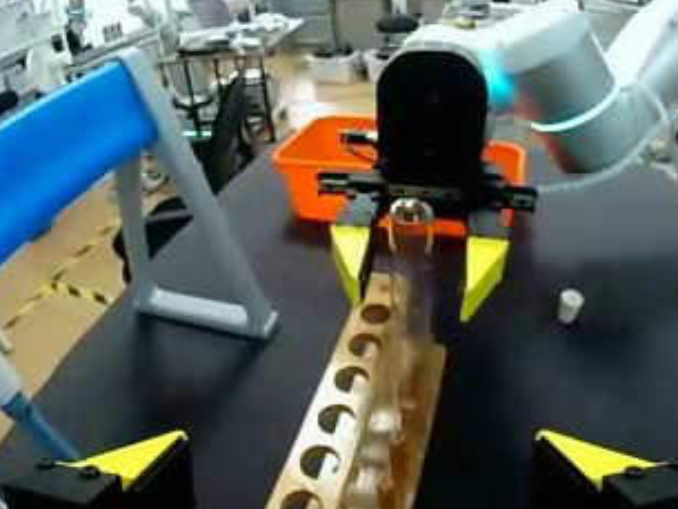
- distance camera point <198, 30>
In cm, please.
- 206.1 cm
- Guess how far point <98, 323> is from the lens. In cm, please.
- 47.6 cm
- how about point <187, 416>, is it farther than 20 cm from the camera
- Yep
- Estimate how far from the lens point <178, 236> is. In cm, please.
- 60.3 cm
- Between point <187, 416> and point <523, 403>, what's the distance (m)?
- 0.279 m
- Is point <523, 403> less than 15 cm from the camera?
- Nope
